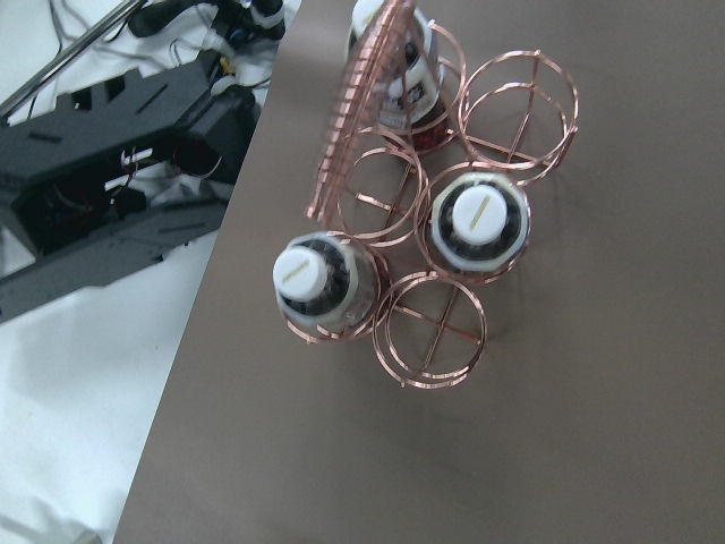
What is the depth value of point (469, 107), in millimetres? No need to be exact.
Answer: 514 mm.
Between point (491, 257) and point (343, 43), how much farther out is the latter, in millimetres? No need to be exact.
Answer: 224 mm.
What is the depth value of point (581, 510), in millimetres? No need to be exact.
Answer: 471 mm.
Find the distance between point (459, 100) and the camera. (in millimetres) No need to be exact.
Answer: 511 mm.
Guess how far point (271, 470) is from the lens. (in millimetres) No need to be exact.
Answer: 541 mm.
Depth estimate for point (193, 173), please. (in millimetres) No need to be exact.
Answer: 633 mm.
need distance point (581, 510) to point (343, 43)
(in millimetres) No need to be exact.
Answer: 506 mm.
